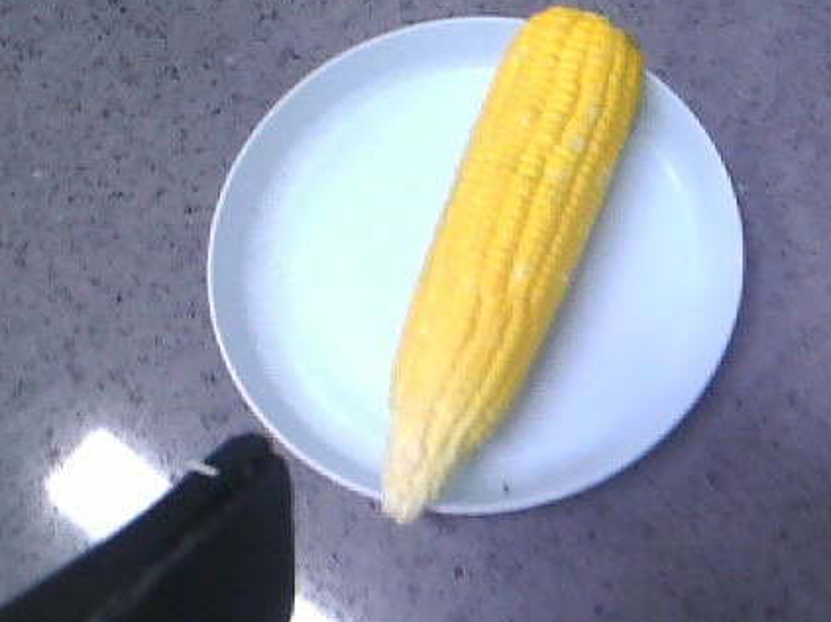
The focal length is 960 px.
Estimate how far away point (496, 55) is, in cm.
36.8
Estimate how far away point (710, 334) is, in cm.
32.6
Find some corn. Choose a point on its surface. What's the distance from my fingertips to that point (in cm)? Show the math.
Where the fingertips would meet: pixel (580, 497), depth ≈ 11.7 cm
Corn: pixel (564, 97), depth ≈ 31.6 cm
Ahead = object depth - fingertip depth = 31.6 - 11.7 = 19.9 cm
Right of the fingertips ≈ 0.0 cm
Down from the fingertips ≈ -7.6 cm
Distance = sqrt(ahead^2 + right^2 + down^2) = sqrt(19.9^2 + 0.0^2 + (-7.6)^2) = 21.3 cm
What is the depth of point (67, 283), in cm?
34.4
